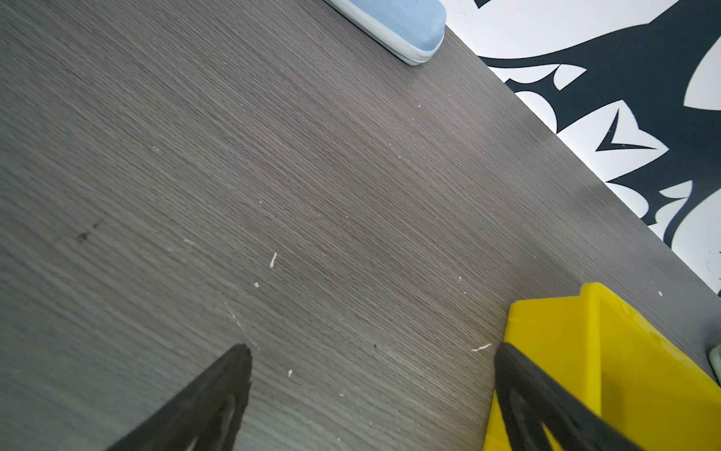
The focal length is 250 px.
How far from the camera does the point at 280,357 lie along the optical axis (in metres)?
0.158

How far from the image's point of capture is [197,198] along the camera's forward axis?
0.542 ft

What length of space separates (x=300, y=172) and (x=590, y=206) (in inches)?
17.67

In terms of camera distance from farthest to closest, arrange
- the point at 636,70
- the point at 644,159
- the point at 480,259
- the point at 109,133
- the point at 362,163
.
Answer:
the point at 644,159
the point at 636,70
the point at 480,259
the point at 362,163
the point at 109,133

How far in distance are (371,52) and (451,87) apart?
0.115m

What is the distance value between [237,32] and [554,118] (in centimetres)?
46.6

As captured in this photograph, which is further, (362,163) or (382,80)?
(382,80)

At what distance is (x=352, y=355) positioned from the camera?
17.5 centimetres

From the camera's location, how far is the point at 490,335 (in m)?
0.229

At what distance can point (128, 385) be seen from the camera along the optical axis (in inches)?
5.03

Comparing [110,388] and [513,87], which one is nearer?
[110,388]

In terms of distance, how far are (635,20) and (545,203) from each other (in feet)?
0.746

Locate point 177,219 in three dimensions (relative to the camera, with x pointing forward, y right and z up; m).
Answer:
(0.157, -0.116, 0.001)

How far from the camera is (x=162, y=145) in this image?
166 millimetres

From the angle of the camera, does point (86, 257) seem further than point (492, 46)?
No

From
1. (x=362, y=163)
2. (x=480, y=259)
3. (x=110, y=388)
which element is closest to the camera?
(x=110, y=388)

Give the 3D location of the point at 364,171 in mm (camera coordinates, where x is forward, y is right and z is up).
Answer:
(224, 1, 41)

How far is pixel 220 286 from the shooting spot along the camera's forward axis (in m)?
0.156

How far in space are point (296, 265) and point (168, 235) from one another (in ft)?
0.258

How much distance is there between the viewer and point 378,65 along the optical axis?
0.898 feet

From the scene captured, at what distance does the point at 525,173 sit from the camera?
1.099ft

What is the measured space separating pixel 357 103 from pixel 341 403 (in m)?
0.233

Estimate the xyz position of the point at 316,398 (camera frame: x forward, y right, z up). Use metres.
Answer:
(0.159, -0.030, -0.105)
